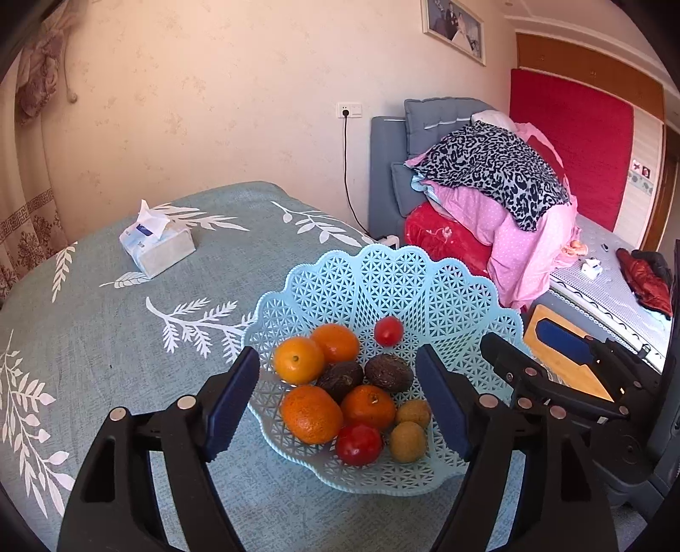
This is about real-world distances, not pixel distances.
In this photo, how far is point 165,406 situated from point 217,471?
0.078m

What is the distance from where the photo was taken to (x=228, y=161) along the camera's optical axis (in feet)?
3.379

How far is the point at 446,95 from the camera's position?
1590 mm

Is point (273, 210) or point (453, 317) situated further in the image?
point (273, 210)

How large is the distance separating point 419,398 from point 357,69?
1581 mm

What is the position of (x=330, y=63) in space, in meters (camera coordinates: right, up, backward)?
(-0.035, 1.137, -1.018)

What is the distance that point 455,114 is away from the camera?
55.05 inches

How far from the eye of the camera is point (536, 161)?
1.004 meters

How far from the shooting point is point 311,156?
127.2 cm

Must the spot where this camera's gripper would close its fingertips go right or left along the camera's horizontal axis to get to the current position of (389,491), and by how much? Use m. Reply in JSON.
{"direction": "right", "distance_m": 0.027}

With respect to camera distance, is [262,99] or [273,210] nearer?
[273,210]

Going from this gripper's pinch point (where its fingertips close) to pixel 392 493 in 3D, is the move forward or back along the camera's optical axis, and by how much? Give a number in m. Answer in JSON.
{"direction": "back", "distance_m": 0.032}

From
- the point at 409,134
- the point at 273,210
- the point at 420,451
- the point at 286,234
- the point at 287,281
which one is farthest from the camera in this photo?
the point at 409,134

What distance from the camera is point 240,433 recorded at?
165 mm

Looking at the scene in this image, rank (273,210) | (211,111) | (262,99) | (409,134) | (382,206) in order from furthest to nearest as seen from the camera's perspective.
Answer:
(382,206), (409,134), (262,99), (211,111), (273,210)

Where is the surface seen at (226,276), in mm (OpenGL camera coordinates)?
(-142, 5, -316)

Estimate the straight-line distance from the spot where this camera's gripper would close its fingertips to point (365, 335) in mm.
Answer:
116

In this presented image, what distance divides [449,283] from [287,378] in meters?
0.171

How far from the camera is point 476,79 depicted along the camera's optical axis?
5.583ft

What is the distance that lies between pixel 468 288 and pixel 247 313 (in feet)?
0.741

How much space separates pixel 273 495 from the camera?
0.129 meters

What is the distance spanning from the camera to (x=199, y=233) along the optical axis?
40.1 centimetres

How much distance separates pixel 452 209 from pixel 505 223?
1.081 feet

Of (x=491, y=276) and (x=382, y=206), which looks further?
(x=382, y=206)

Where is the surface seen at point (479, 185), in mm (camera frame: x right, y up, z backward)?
(674, 452, -1053)

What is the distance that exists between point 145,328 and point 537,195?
1.313 m

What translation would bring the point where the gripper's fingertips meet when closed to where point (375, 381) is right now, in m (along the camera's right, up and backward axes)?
(0.027, -0.037, -0.044)
